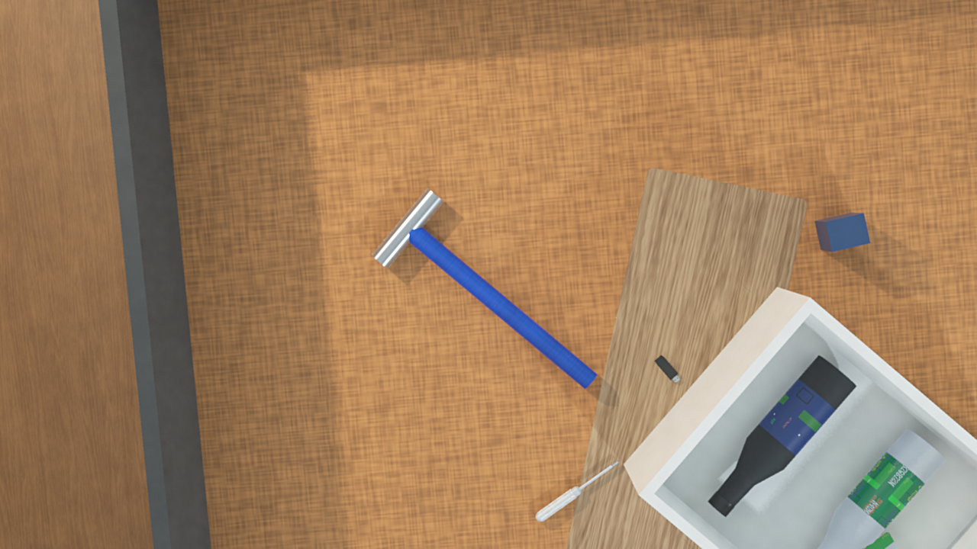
1. Looking at this photo, what's the depth of the block at (842, 232)?
A) 1.6 metres B) 0.8 metres
A
2. Depth estimate for the hammer at (475, 284), please.
A) 1.0 metres B) 0.6 metres C) 1.6 metres
C
3. i need the depth for the bottle at (785, 431)
A) 1.6 metres B) 0.4 metres C) 0.8 metres D) 3.0 metres
A
4. I want to know how far the screwdriver at (566, 498) is from the camera.
A) 2.8 metres B) 1.0 metres C) 1.6 metres D) 0.6 metres
C
5. What's the as-the-crow-flies distance from the block at (842, 232) to the hammer at (475, 284)?
A) 0.5 metres B) 0.9 metres
A
6. depth from camera for pixel (921, 415)
A) 3.3 metres B) 1.6 metres C) 6.9 metres D) 0.7 metres
B
